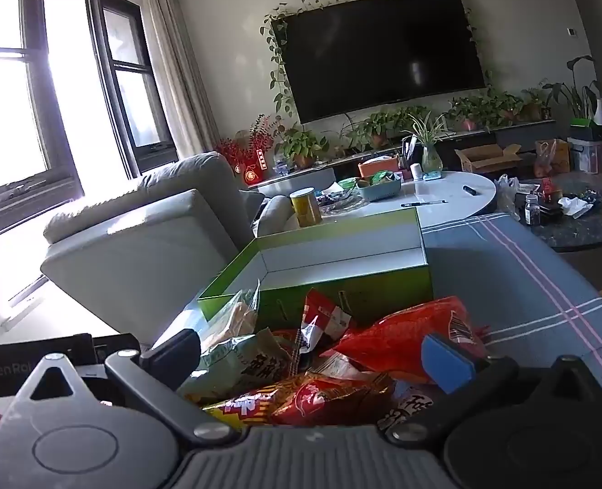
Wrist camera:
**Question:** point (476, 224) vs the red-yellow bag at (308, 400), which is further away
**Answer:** Point (476, 224)

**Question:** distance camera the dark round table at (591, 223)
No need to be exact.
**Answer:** 28 inches

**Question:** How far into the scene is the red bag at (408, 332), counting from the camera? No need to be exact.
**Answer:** 9 inches

